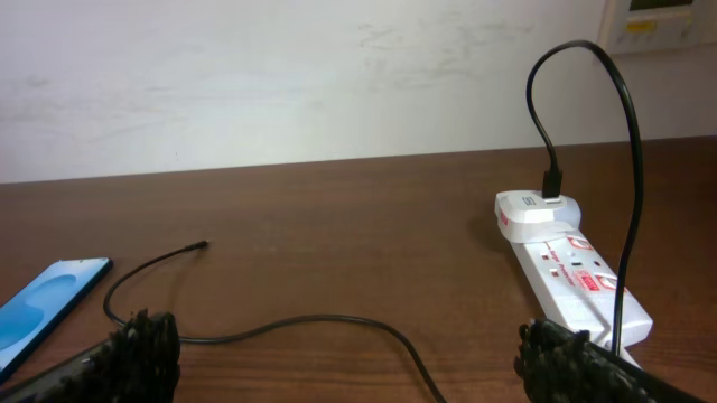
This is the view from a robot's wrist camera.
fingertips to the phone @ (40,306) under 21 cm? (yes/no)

No

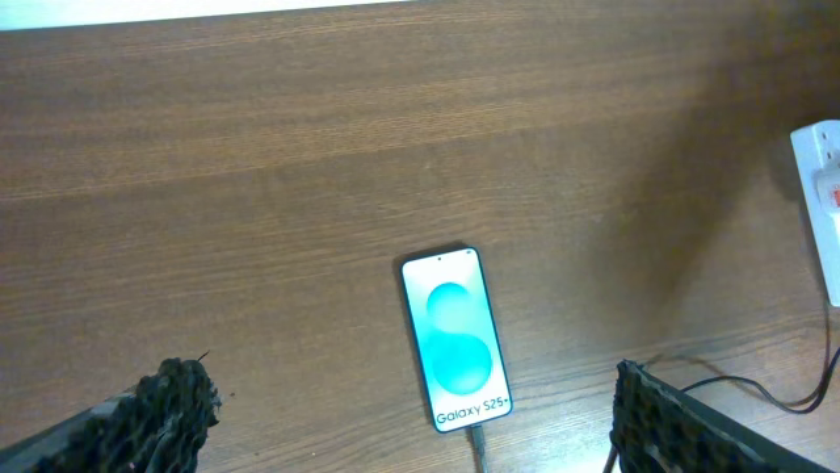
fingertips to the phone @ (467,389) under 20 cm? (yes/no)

No

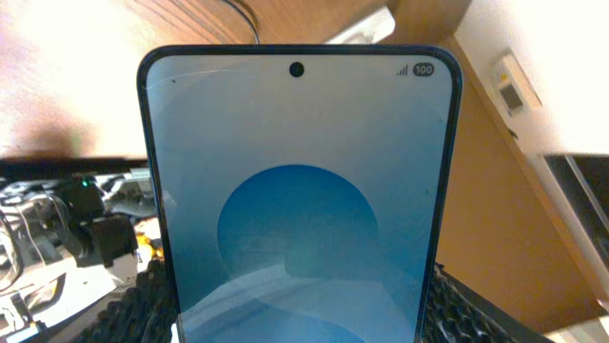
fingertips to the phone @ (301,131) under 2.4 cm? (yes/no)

No

